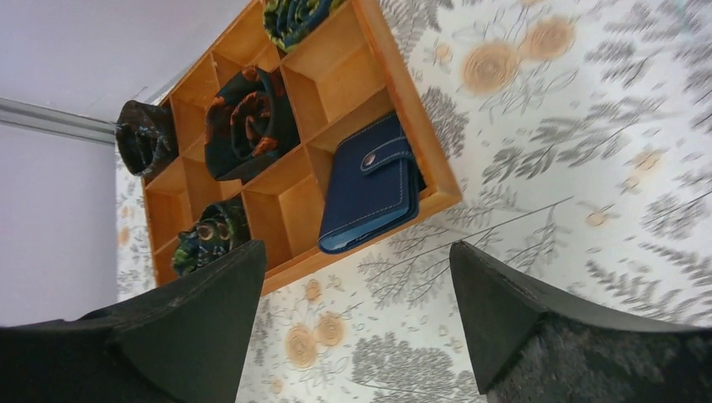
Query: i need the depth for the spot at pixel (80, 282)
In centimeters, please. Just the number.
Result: 55.1
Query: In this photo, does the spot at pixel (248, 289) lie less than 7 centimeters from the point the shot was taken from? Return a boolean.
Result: False
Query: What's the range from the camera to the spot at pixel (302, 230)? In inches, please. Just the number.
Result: 13.6
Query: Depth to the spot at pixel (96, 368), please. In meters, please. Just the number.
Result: 0.056
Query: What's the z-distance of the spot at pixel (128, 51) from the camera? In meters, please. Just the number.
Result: 0.452
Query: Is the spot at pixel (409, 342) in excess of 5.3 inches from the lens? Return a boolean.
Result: True
